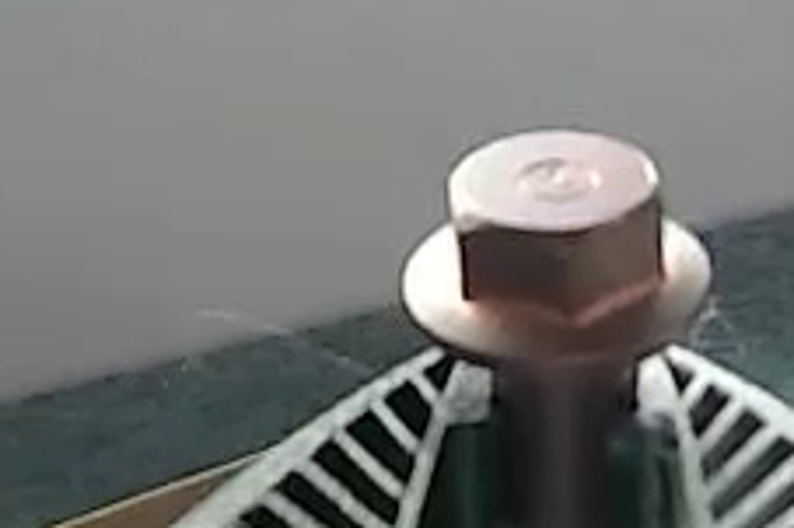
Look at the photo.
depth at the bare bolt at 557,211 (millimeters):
113
